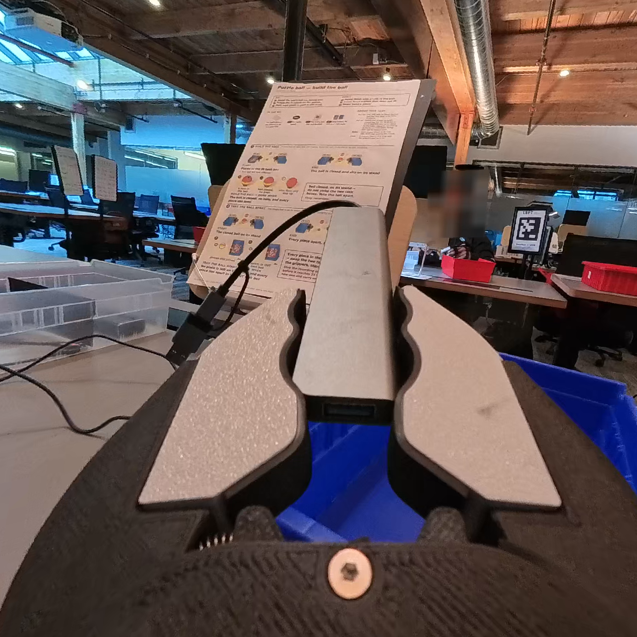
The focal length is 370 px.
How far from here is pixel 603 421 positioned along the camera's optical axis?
0.346 m

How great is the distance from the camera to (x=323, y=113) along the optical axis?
0.649 meters

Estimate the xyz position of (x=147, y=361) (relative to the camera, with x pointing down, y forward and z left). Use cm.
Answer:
(6.2, 55.9, 24.2)

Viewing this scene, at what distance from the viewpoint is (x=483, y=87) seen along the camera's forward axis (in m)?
4.180

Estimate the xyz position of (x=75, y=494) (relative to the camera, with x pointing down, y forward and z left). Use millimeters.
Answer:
(30, 67, 41)

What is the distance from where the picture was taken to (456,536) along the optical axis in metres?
0.056

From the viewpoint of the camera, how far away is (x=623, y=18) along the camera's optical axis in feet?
12.322

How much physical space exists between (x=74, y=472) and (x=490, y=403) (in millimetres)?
360

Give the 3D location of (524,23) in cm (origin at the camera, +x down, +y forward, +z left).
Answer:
(-346.1, 413.4, -243.3)

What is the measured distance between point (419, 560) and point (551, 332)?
219.0 centimetres

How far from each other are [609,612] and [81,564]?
74 mm

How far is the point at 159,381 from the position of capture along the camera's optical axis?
0.502 m

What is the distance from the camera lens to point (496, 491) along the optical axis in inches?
2.43

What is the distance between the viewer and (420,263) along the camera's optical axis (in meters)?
2.148

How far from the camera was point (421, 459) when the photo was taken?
0.068 meters

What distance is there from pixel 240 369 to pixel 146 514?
3.6 centimetres
